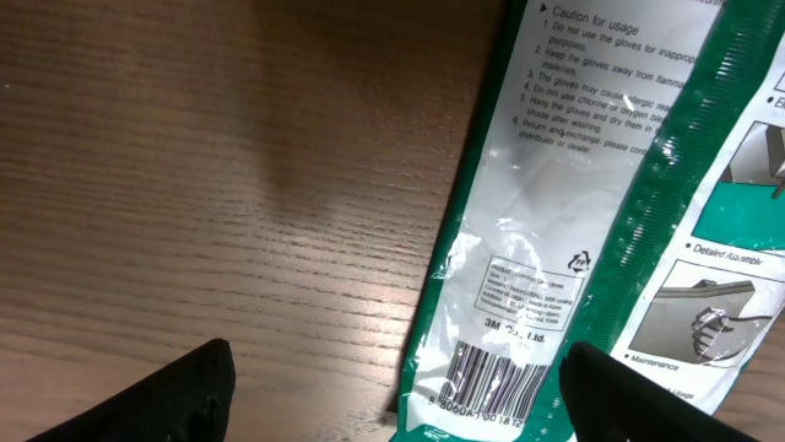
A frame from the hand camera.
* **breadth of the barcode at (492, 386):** 0.035 meters.
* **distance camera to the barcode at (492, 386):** 0.152 meters.
